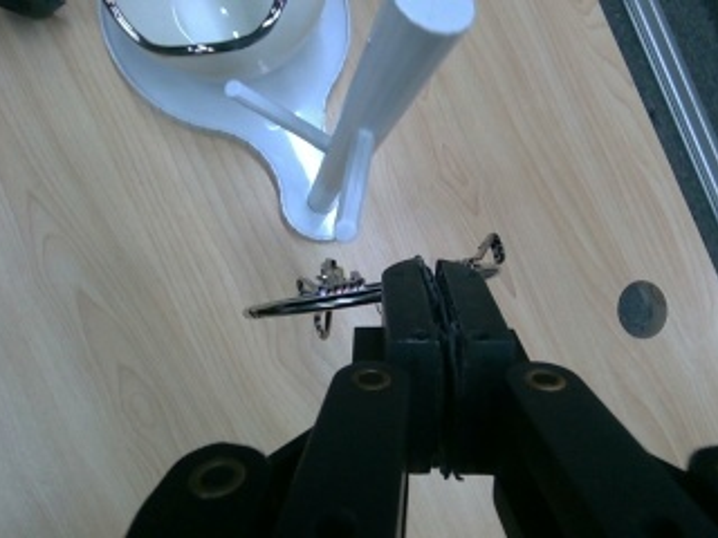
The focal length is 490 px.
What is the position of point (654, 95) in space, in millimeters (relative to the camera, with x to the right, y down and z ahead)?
(692, -408, 1098)

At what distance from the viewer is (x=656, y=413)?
0.400m

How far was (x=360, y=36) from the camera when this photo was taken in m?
0.372

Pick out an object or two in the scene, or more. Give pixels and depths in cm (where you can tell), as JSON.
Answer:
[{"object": "chain", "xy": [319, 297]}, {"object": "post", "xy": [393, 90], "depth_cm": 12.9}]

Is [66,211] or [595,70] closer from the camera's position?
[66,211]

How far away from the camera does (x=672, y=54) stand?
1.109 meters

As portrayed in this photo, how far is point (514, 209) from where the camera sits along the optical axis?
15.21 inches

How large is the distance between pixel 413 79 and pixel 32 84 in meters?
0.315

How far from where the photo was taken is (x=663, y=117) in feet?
3.612

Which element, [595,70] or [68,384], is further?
[595,70]

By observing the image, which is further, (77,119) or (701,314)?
(701,314)

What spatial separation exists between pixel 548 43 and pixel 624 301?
0.748ft

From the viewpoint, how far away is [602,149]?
40.4 cm

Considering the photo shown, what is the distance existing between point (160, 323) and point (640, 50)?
4.030 feet

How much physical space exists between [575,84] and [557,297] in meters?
0.182

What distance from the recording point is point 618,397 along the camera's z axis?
39.5cm

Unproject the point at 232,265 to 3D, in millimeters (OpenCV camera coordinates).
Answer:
(-87, -2, 345)

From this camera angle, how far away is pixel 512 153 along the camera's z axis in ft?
1.275
